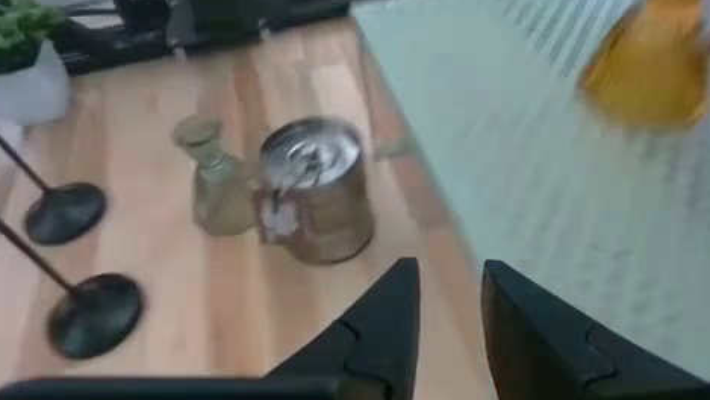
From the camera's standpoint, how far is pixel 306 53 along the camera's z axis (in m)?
0.612

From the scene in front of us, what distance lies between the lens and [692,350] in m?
0.164

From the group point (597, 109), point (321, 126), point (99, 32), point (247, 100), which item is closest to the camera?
point (597, 109)

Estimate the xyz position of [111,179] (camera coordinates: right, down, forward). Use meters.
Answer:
(-0.234, -0.020, 0.501)

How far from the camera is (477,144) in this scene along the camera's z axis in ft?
0.817

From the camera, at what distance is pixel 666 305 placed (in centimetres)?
17.6

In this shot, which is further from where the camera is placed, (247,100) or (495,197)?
(247,100)

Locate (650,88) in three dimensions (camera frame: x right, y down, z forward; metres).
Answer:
(0.149, -0.056, 0.233)

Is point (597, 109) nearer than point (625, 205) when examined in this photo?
No

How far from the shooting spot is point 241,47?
2.101ft

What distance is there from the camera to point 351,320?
76mm

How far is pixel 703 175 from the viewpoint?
0.215 meters

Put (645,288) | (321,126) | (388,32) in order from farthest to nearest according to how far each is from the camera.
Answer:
(321,126)
(388,32)
(645,288)

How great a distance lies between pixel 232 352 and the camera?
0.360 meters

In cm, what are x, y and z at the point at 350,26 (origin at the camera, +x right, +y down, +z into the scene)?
(-0.5, -22.7, 64.5)

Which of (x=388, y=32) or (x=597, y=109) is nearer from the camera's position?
(x=597, y=109)

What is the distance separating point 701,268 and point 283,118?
1.391 ft

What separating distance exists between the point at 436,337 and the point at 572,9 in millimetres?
248

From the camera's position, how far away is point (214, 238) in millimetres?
435

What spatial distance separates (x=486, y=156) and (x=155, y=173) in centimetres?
36.5

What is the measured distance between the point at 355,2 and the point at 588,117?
18.80 inches

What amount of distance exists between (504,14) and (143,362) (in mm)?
354

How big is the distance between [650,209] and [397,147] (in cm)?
29.1
